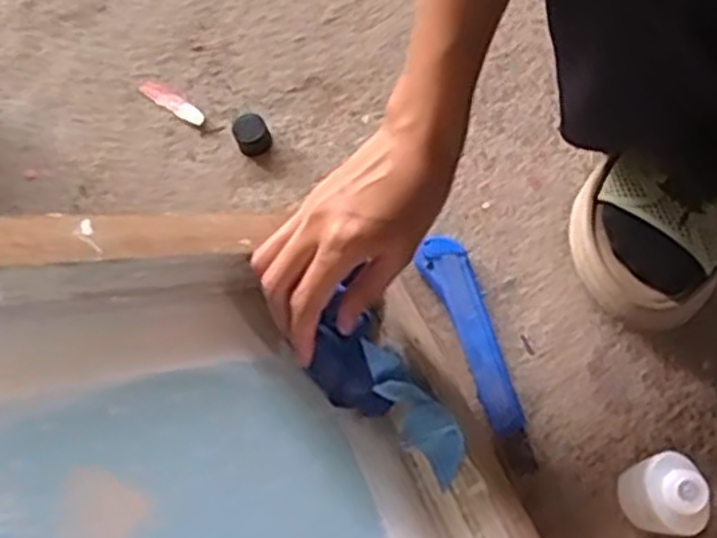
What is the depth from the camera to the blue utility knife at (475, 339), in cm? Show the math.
Edges: (431, 236), (537, 468)
Actual span across the line of sight ~ 16.3 cm
Span in pixels = sqrt((537 - 431)**2 + (468 - 236)**2) = 255 px
Focal length ~ 830 px
Depth = focal length * actual span / span in pixels = 830 * 16.3 / 255 = 53.1 cm
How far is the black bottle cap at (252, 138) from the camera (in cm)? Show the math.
Edges: (242, 113), (261, 156)
Actual span across the line of sight ~ 3.3 cm
Span in pixels = sqrt((261 - 242)**2 + (156 - 113)**2) = 47 px
Depth = focal length * actual span / span in pixels = 830 * 3.3 / 47 = 58.3 cm
